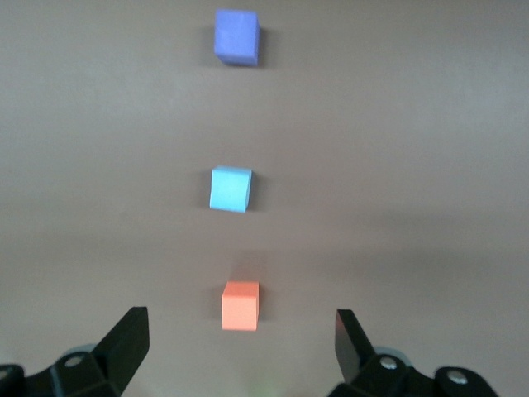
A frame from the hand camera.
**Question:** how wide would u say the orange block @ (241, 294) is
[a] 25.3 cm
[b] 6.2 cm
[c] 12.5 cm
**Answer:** b

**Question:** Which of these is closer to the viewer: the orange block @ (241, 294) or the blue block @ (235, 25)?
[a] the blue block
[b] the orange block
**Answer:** a

